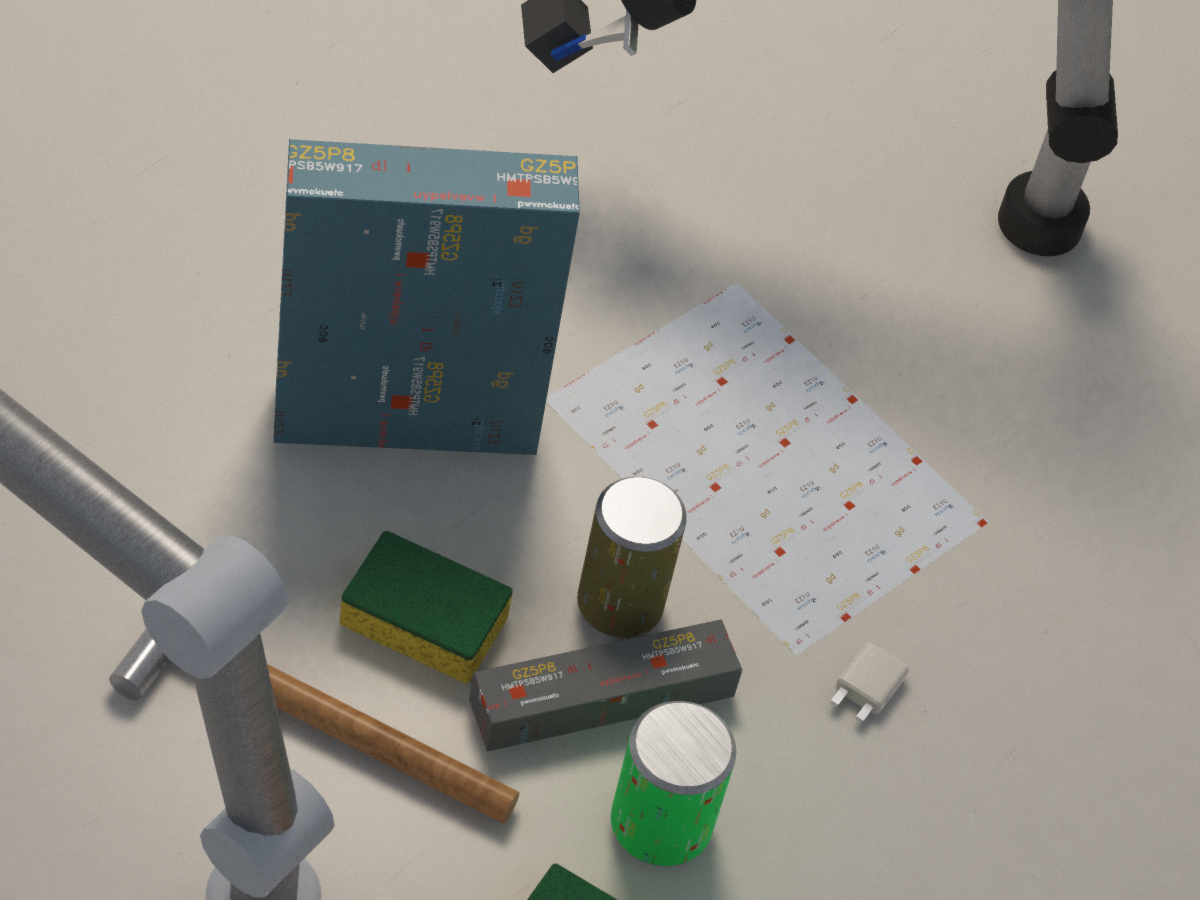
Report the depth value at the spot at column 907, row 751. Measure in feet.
about 6.9 ft
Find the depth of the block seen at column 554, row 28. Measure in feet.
about 7.3 ft
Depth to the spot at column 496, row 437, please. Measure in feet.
about 7.2 ft
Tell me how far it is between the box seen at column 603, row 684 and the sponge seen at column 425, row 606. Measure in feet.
about 0.5 ft
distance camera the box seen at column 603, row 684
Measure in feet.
about 6.7 ft
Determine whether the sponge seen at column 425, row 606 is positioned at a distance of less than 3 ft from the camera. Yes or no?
no
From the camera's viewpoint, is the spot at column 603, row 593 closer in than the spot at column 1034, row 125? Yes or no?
yes
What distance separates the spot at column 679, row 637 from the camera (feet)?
about 6.8 ft
